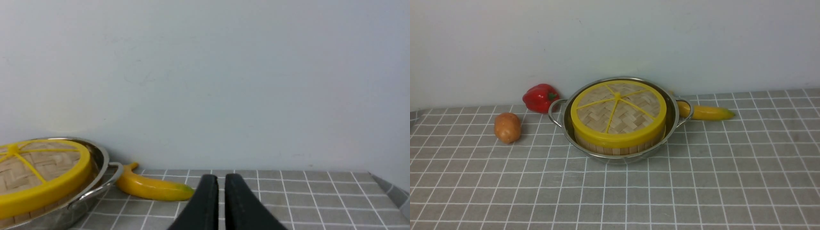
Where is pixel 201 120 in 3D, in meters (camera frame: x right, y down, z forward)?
(-0.018, 0.000, 0.555)

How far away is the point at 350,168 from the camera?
58.0cm

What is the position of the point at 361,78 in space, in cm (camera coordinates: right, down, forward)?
(25.6, -7.1, 49.8)

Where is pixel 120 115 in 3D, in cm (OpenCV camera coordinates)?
(-17.7, -1.0, 56.6)

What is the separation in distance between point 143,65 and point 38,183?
0.816 feet

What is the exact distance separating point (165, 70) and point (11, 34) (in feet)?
0.922

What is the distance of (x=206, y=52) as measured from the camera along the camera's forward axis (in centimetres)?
49.7

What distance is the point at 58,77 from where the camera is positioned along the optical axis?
543 mm

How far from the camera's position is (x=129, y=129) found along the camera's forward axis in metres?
0.578

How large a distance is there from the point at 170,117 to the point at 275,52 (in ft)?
0.742

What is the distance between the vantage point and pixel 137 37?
49.8 cm

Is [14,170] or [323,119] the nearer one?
[14,170]

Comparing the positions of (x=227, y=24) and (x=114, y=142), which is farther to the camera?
(x=114, y=142)

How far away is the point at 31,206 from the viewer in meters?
0.382

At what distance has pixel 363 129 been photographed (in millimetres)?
540

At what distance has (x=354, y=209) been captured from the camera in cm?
47.8

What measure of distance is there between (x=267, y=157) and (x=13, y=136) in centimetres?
52.8

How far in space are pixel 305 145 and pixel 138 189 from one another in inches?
12.70

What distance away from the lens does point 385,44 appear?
47.0 centimetres

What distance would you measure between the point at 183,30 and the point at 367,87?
1.082ft
